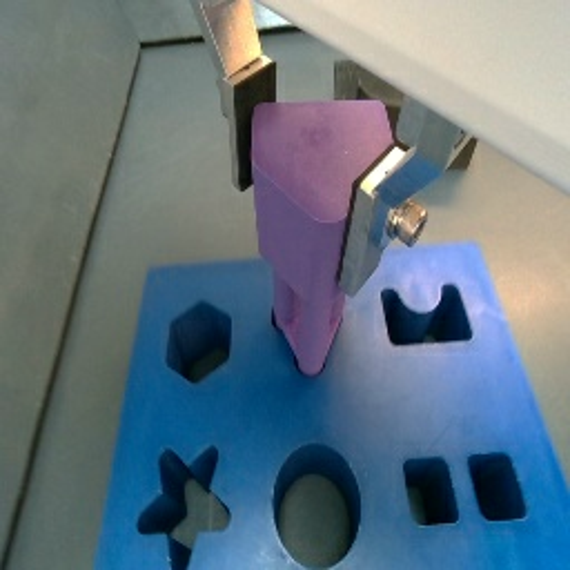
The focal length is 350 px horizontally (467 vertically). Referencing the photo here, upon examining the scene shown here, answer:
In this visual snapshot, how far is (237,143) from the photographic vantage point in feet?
0.464

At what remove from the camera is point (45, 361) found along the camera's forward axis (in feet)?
0.837

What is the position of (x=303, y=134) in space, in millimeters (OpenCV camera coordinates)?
(10, -44, 134)

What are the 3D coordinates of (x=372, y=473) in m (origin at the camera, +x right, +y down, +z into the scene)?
(0.047, 0.070, 0.174)

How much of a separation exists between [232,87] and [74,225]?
0.248 metres

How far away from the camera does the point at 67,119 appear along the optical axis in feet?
1.116

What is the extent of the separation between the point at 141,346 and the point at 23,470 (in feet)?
0.341

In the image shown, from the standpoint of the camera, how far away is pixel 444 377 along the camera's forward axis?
19.4 cm

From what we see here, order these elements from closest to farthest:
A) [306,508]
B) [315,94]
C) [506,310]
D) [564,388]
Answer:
1. [306,508]
2. [564,388]
3. [506,310]
4. [315,94]

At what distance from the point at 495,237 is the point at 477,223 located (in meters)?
0.017

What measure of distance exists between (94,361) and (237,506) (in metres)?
0.158

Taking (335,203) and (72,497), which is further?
(72,497)

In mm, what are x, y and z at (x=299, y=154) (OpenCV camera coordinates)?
(8, -37, 130)

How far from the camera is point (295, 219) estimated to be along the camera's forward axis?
12.8 centimetres

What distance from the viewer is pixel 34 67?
0.325m

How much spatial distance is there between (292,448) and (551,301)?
0.757 ft

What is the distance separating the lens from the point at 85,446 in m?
0.236

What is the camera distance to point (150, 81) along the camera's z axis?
17.38 inches

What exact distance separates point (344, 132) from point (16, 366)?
247mm

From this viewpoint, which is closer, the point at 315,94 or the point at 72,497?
the point at 72,497

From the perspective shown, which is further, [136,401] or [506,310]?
[506,310]

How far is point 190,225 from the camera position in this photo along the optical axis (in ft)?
1.063

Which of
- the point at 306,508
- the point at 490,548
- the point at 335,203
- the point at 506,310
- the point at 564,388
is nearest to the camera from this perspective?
the point at 335,203
